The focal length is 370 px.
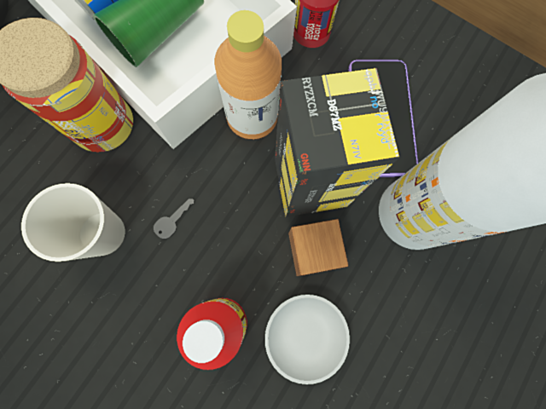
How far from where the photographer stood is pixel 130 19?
0.408m

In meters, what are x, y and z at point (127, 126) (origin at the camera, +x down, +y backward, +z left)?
(-0.090, -0.432, 0.167)

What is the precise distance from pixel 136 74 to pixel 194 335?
332mm

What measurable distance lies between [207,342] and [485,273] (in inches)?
13.02

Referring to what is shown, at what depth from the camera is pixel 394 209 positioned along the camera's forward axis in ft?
1.253

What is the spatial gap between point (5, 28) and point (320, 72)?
323 millimetres

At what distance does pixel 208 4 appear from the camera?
485 mm

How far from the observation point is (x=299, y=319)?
404 millimetres

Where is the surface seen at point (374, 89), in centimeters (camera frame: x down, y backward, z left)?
(-8.6, -27.3, -7.6)

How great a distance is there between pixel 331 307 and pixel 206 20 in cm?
38.8

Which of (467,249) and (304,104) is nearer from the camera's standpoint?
(304,104)

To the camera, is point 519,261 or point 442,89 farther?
point 442,89

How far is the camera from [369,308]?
1.351 ft

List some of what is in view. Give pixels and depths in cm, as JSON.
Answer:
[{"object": "jar", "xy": [60, 83], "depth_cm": 31.4}, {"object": "bottle", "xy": [248, 76], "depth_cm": 32.9}, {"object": "key", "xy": [170, 223], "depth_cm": 42.5}]

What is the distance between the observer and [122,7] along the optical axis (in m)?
0.409

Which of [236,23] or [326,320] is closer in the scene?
[236,23]

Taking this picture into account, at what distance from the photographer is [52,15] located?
39.5 cm

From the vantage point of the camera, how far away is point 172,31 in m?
0.446
